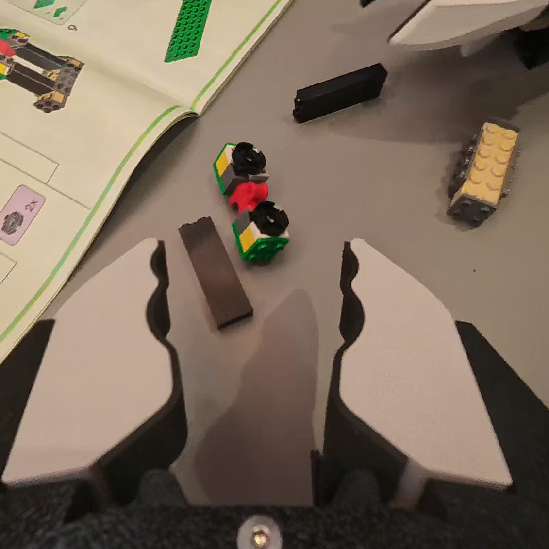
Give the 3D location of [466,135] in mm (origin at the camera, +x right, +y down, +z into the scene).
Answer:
(101, -75, 211)

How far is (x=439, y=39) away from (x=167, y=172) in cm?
13.3

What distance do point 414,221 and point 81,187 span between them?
0.515 feet

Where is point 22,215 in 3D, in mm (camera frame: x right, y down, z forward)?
(-116, -28, 173)

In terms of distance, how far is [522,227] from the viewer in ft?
0.63

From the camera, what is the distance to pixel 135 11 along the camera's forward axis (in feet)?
0.74

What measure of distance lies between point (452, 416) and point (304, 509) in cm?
3.4

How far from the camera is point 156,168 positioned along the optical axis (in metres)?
0.19

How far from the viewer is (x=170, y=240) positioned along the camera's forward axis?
17.9 centimetres

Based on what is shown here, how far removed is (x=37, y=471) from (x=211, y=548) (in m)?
0.03

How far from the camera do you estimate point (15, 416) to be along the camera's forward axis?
6.7 centimetres

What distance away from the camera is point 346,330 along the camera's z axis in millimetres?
109

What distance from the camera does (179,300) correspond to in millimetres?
169

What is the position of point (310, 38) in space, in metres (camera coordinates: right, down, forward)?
(0.021, -0.141, 0.230)

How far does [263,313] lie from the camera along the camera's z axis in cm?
17.0

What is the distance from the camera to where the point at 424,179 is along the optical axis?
0.20 m
